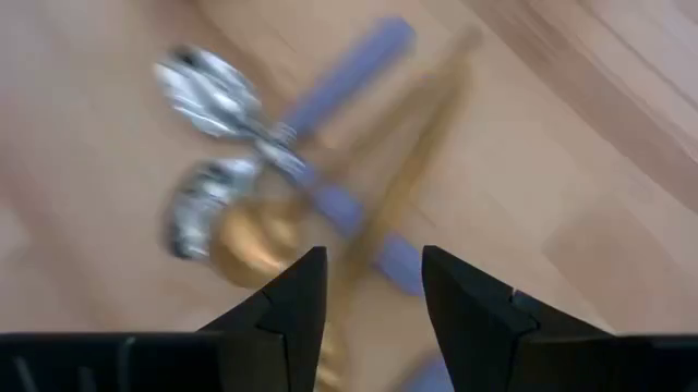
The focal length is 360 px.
Operator: From the tips of the fingers, how far forward along the approach axis is the lilac handle at x=378, y=49, in centimeters?
Robot: 10.4 centimetres
Operator: Where does the lilac handle at x=378, y=49 lie vertically with respect to the gripper's line of approach, according to the wrist camera, in centimeters?
Robot: Up 6.3 centimetres
